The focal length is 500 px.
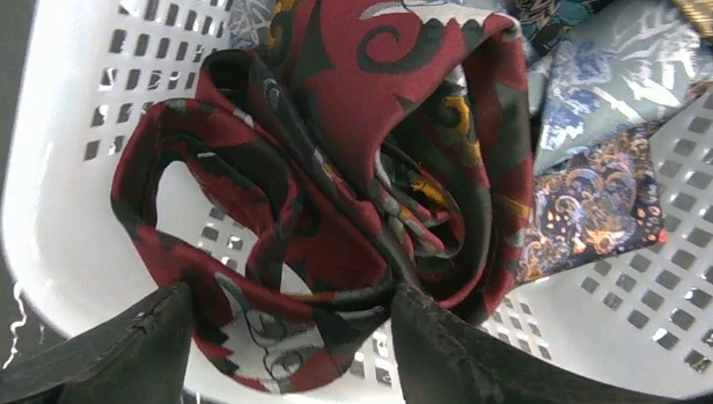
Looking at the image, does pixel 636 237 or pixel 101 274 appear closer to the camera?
pixel 101 274

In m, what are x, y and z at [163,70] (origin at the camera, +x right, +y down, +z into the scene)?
(-0.063, -0.043, 0.159)

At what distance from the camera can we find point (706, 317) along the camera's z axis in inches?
8.17

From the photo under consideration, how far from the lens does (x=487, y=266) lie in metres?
0.190

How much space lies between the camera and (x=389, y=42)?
0.443ft

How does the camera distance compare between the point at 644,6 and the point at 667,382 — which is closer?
the point at 644,6

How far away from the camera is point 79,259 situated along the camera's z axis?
0.436 ft

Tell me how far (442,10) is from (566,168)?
4.32 inches

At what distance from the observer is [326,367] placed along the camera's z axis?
137 mm

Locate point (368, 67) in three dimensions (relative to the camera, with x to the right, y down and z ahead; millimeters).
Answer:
(3, -35, 134)

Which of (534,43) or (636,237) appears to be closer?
(534,43)

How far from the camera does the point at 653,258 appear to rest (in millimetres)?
231

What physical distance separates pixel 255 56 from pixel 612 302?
0.193 metres

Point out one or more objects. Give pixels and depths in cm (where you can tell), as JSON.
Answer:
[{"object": "dark red patterned tie", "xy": [337, 145]}, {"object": "white basket", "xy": [76, 180], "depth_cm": 13.2}]

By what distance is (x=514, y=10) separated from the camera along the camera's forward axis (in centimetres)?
18.3

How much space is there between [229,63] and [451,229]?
0.098m

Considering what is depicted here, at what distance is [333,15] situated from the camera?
0.145 meters

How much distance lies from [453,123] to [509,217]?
41 millimetres
